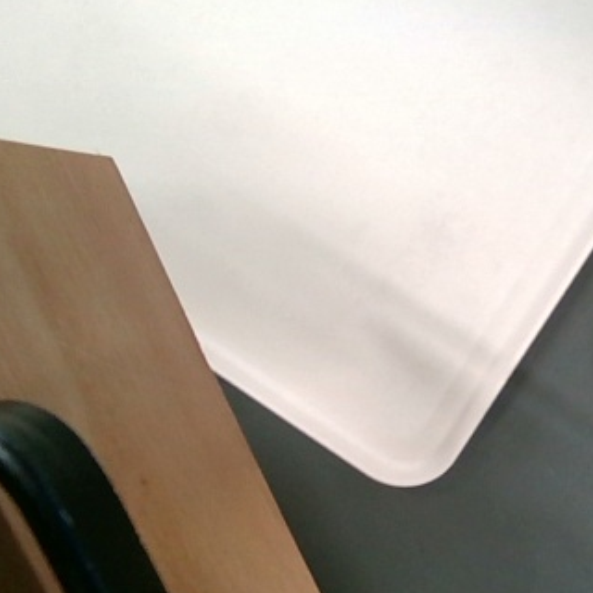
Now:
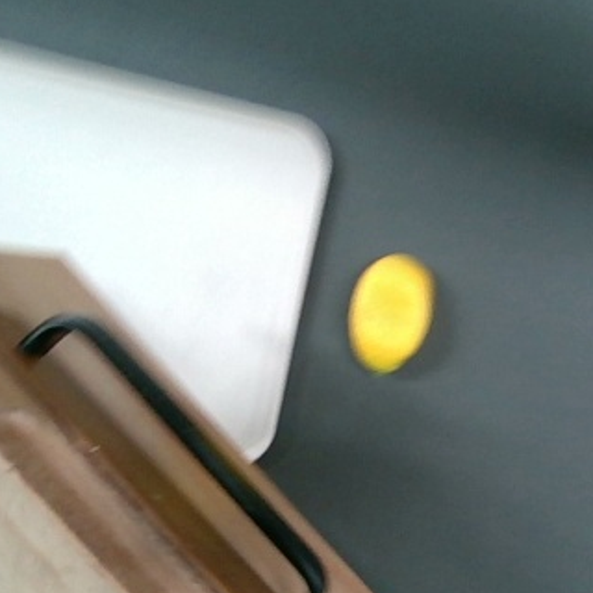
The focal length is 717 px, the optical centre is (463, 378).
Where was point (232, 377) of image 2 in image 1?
[421, 357]
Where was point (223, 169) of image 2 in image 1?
[519, 42]
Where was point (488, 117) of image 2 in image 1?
out of view
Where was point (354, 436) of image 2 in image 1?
[565, 499]
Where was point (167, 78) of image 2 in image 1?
out of view
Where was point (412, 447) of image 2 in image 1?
out of view
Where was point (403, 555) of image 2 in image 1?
out of view
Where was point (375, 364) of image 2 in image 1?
out of view
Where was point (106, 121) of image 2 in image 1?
out of view
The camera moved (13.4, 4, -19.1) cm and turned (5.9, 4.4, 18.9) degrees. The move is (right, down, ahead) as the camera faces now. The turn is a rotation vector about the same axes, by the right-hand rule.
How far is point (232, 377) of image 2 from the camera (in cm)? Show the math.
Match in image 1: (421, 357)
Lens distortion: small
Without the rotation = (421, 357) rotated by (-5.9, -4.4, -18.9) degrees = (374, 454)
Shift in x = 374 − 232 = 142 px
Pixels from centre = 374 − 463 = -89 px
Depth = (focal length × move right − pixels from centre × move ahead) ÷ shift = (717 × 13.4 − (-89) × (-19.1)) ÷ 142 = (9607.8 − 1699.9) ÷ 142 = 7907.9 ÷ 142 = 55.7 cm
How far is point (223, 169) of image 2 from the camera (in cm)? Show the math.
Match in image 1: (519, 42)
Lens distortion: small
Without the rotation = (519, 42) rotated by (-5.9, -4.4, -18.9) degrees = (368, 135)
Shift in x = 368 − 223 = 145 px
Pixels from centre = 368 − 463 = -95 px
Depth = (focal length × move right − pixels from centre × move ahead) ÷ shift = (717 × 13.4 − (-95) × (-19.1)) ÷ 145 = (9607.8 − 1814.5) ÷ 145 = 7793.3 ÷ 145 = 53.7 cm
